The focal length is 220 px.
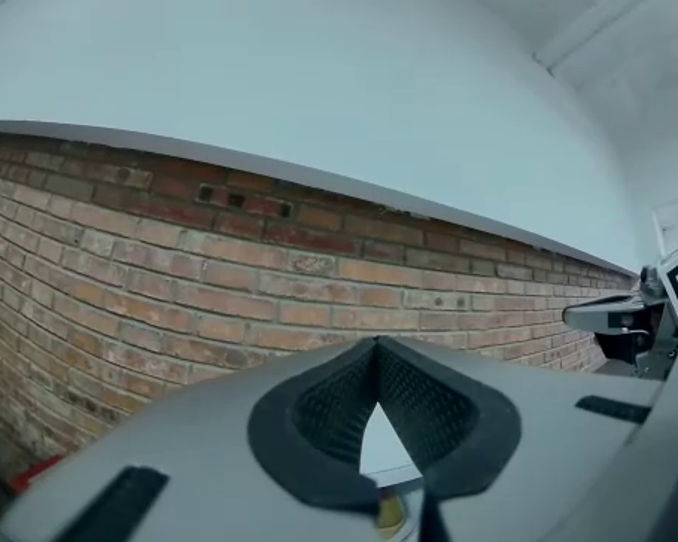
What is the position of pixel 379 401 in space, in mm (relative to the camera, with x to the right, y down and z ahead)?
(19, 68, 109)

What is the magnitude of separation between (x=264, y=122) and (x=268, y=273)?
325mm

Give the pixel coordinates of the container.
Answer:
(395, 511)

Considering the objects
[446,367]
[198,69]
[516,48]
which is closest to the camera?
[446,367]

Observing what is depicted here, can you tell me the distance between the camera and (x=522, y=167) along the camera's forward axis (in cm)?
56.3

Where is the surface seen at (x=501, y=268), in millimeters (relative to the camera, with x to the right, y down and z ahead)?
(573, 10, 681)

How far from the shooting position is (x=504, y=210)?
0.522 m

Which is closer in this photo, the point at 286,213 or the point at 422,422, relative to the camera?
the point at 422,422

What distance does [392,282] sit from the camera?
23.03 inches

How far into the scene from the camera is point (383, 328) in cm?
57.3

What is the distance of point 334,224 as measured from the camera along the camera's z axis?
0.557m

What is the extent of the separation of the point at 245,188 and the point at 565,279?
1.390m

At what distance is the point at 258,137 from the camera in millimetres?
382

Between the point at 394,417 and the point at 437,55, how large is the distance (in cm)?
94.9

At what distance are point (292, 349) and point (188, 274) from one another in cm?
29.0

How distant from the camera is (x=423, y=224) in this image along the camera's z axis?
2.018 feet

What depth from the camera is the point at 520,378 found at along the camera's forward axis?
0.062m

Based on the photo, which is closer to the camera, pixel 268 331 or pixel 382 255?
pixel 268 331
